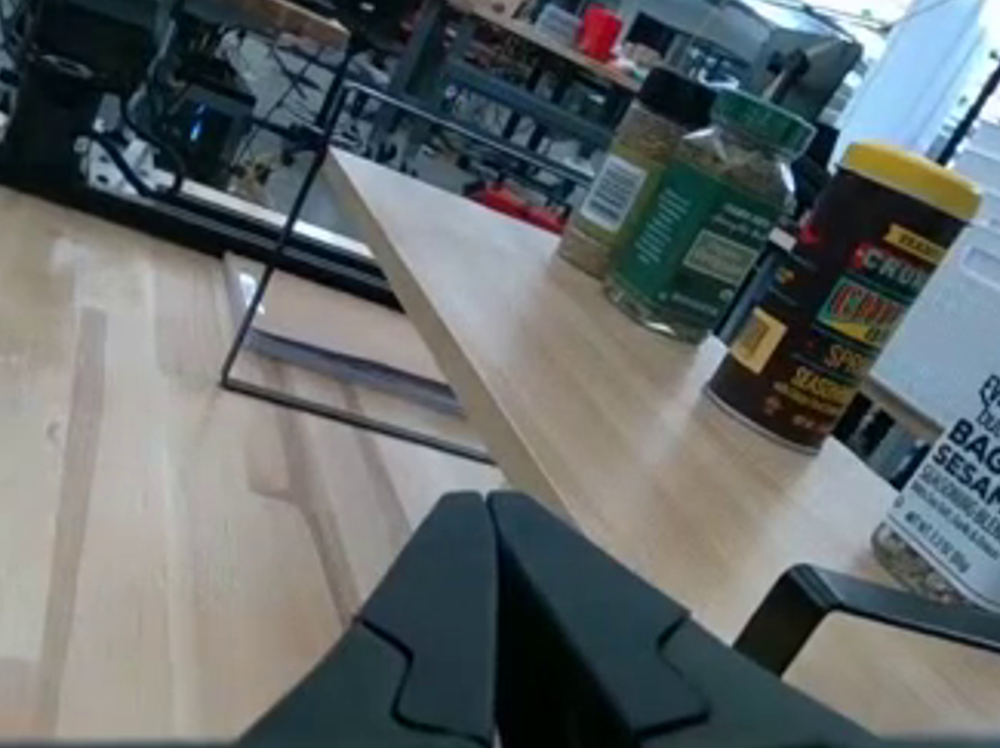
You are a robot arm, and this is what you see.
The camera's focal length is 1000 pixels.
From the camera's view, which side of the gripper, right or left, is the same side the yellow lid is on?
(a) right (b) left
a
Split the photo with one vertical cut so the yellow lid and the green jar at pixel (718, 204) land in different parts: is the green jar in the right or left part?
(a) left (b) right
a
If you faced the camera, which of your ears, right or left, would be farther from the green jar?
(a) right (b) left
a
